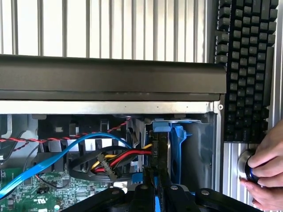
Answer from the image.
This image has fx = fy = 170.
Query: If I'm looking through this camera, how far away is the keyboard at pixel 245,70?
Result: 32.1 cm.
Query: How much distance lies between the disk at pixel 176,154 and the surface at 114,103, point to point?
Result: 10.2 cm.
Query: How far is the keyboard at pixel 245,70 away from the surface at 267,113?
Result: 9.5 cm.
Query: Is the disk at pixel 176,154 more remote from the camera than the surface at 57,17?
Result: No.
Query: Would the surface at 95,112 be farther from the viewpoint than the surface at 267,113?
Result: No.
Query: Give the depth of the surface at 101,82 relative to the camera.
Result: 14.5 cm.
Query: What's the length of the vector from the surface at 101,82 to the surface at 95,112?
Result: 2.6 cm.
